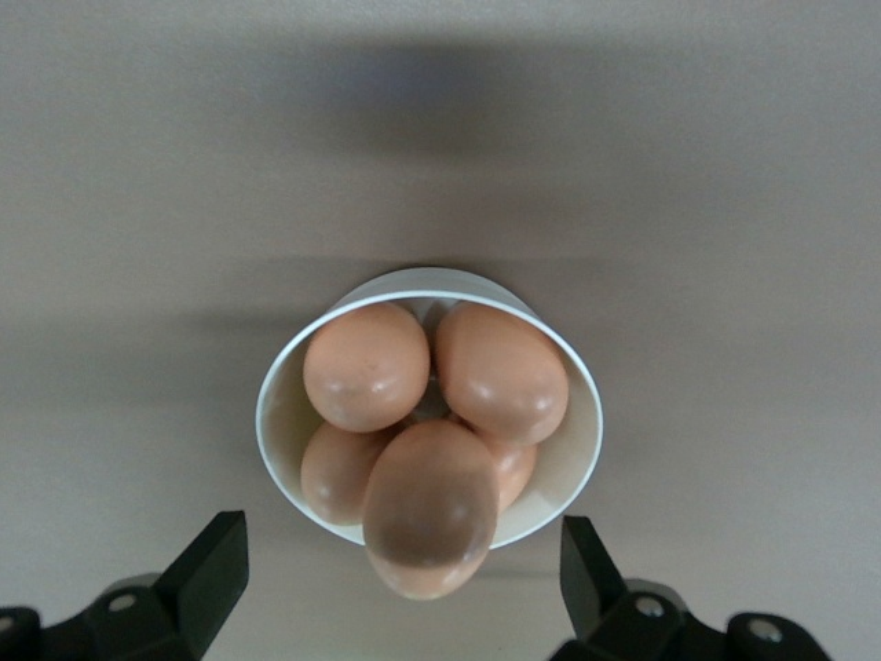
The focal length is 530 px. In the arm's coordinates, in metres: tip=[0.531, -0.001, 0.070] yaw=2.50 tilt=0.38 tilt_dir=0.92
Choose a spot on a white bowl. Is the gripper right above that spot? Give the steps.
White bowl: at (289, 420)
Spot straight below the gripper: (408, 526)
Offset right in the picture ≈ -0.045 m
Offset up in the picture ≈ 0.010 m
Picture right, in the arm's axes = (cos(yaw), sin(yaw)) = (cos(2.50), sin(2.50)) = (-0.801, 0.598)
Picture up, in the arm's axes = (-sin(yaw), cos(yaw)) = (-0.598, -0.801)
Move = offset right · picture right + offset up · picture up = -0.045 · (-0.801, 0.598) + 0.010 · (-0.598, -0.801) = (0.030, -0.035) m
Target = tip + move = (0.531, -0.001) + (0.030, -0.035) = (0.561, -0.036) m
Distance to move = √(0.030² + (-0.035)²) = 0.046 m
Lined up (within 0.02 m)? 0.046 ≥ 0.02, so no
